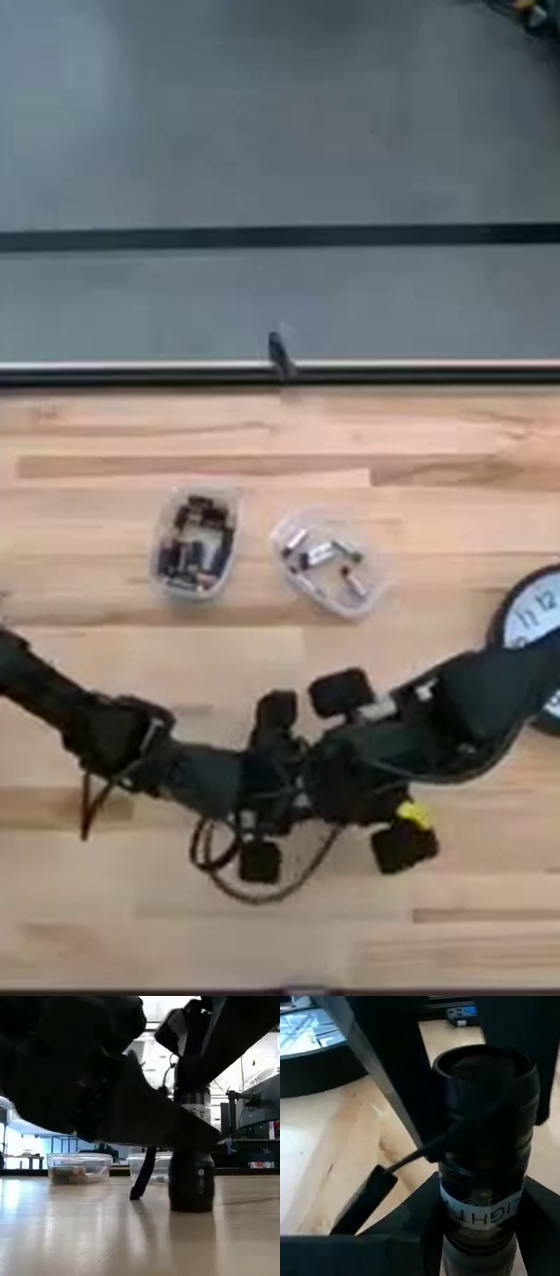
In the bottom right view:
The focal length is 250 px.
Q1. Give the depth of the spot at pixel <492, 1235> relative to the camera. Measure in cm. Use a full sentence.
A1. The depth of the spot at pixel <492, 1235> is 7.6 centimetres.

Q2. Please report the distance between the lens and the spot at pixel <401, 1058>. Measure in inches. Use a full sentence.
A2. The spot at pixel <401, 1058> sits 2.3 inches from the camera.

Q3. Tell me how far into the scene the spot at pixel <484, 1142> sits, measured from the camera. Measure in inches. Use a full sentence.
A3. The estimated depth of the spot at pixel <484, 1142> from the camera is 2.3 inches.

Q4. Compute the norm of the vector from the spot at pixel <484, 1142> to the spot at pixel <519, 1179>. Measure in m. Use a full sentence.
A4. The segment joining the spot at pixel <484, 1142> and the spot at pixel <519, 1179> has a length of 0.020 metres.

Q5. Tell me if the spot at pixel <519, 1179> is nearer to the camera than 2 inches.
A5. No.

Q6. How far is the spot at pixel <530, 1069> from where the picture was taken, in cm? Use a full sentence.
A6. From where the picture was taken, the spot at pixel <530, 1069> is about 5.9 centimetres away.

